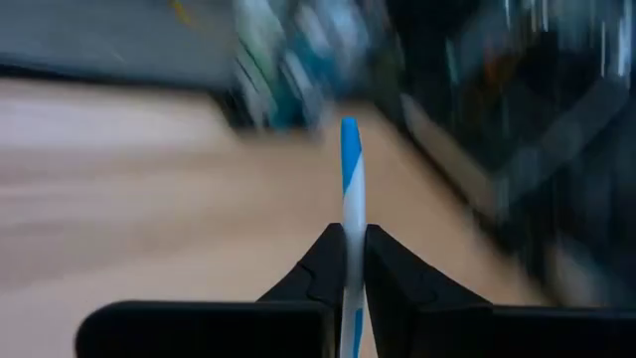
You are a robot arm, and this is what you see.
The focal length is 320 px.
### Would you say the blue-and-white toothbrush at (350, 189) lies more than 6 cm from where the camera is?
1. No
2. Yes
2. Yes

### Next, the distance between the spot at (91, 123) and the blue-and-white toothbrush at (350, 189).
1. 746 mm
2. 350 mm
2. 350 mm

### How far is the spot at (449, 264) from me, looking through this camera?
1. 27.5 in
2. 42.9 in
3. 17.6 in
3. 17.6 in

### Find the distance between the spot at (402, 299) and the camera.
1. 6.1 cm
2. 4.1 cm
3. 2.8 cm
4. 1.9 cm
1. 6.1 cm

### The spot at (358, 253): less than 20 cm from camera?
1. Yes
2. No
1. Yes

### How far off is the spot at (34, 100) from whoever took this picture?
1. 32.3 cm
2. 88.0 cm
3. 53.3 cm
1. 32.3 cm

